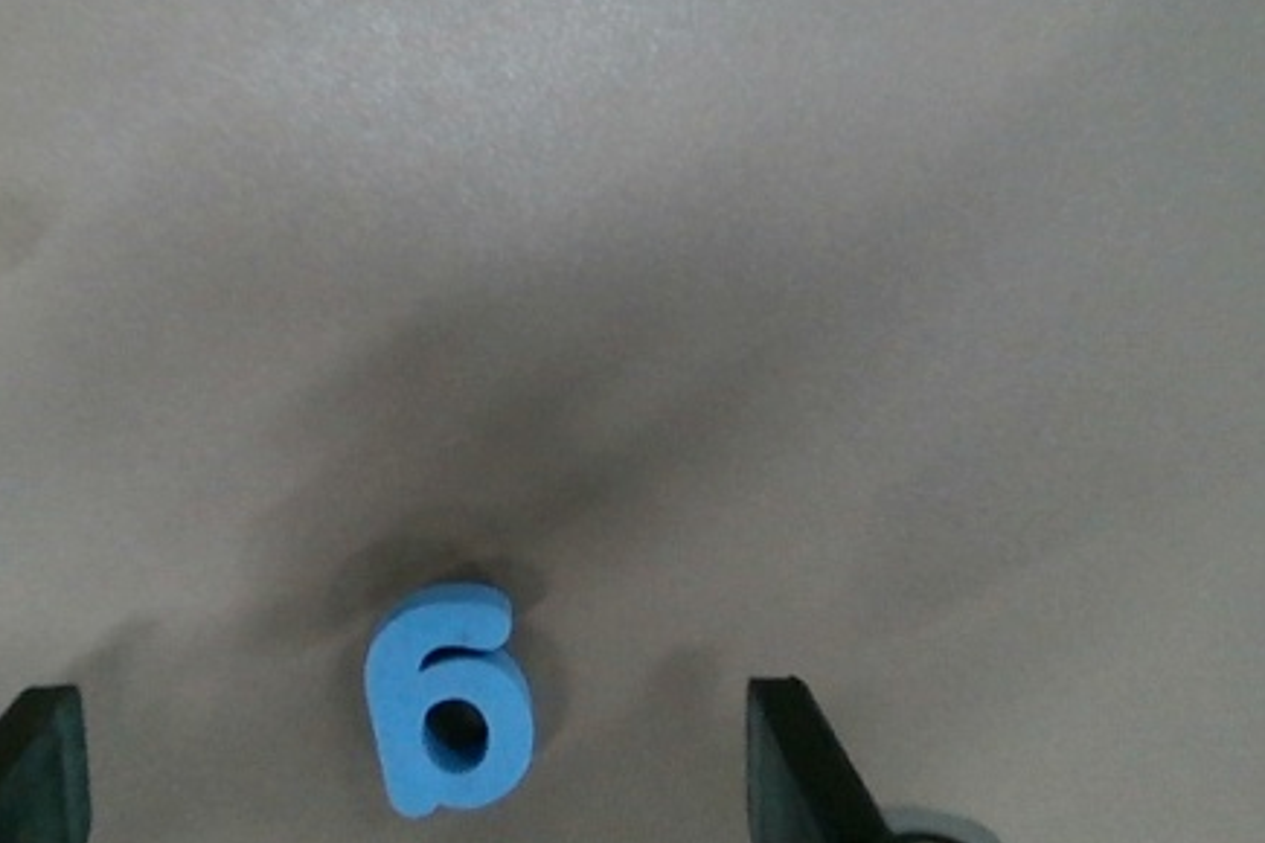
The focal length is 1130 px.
To grasp the blue letter located at <449, 699>, what opening width is needed? Give it in inches. Roughly is fine. Leave out the unit.
1
